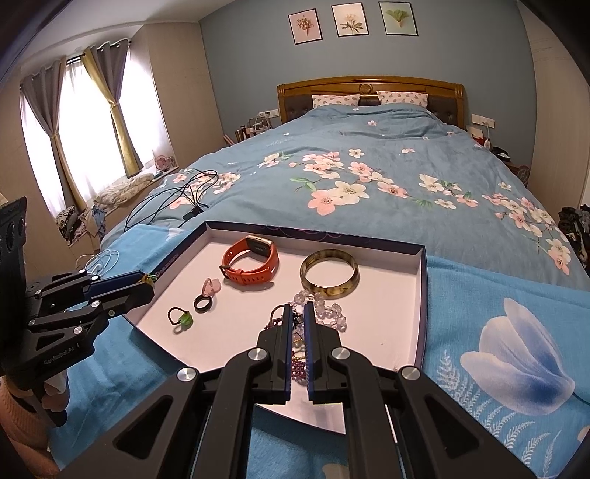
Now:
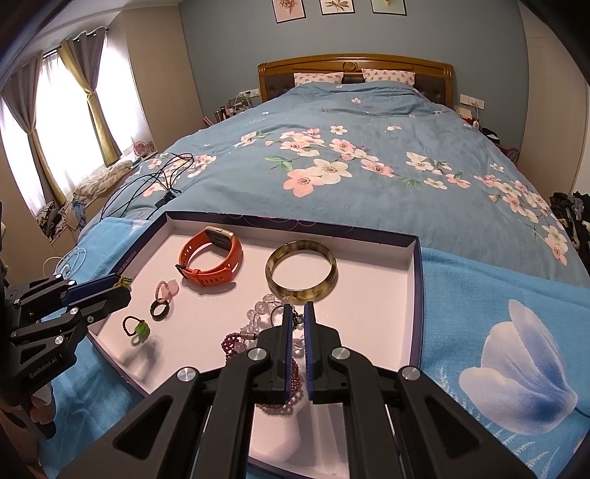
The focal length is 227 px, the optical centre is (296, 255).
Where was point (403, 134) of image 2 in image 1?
[417, 156]
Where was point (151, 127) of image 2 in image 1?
[173, 142]
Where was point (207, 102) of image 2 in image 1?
[227, 121]
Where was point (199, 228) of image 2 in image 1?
[238, 237]
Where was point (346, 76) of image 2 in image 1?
[362, 98]
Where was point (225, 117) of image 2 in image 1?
[245, 136]
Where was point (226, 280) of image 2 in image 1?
[265, 280]
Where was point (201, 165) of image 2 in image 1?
[226, 183]
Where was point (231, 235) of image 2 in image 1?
[270, 243]
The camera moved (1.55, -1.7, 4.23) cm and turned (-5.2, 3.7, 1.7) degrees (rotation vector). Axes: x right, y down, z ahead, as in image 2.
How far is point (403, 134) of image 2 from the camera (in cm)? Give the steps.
Match in image 1: (417, 156)
Lens distortion: too large to triangulate
Depth by eye ≈ 72.9 cm
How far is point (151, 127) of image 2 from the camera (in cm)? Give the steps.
Match in image 1: (173, 142)
Lens distortion: too large to triangulate
Depth by eye ≈ 172.2 cm
